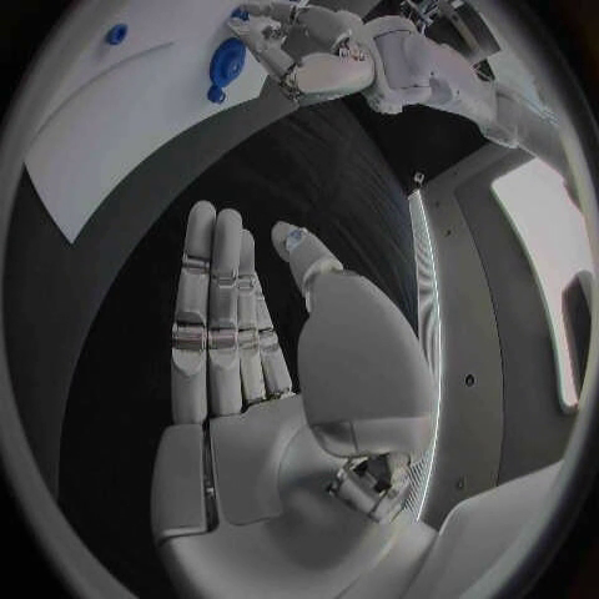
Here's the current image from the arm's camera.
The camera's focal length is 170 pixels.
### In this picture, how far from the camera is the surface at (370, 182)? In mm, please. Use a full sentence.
The range from the camera to the surface at (370, 182) is 1585 mm.

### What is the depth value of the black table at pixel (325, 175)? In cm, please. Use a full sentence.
The camera sees the black table at pixel (325, 175) at a depth of 113.2 cm.

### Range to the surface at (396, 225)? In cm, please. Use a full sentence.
The estimated depth of the surface at (396, 225) from the camera is 177.8 cm.

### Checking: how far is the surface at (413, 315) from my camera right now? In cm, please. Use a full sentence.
From where the picture was taken, the surface at (413, 315) is about 155.9 cm away.

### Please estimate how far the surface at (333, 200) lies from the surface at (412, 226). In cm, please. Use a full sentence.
The actual distance between the surface at (333, 200) and the surface at (412, 226) is close to 204.4 cm.

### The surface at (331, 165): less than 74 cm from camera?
no

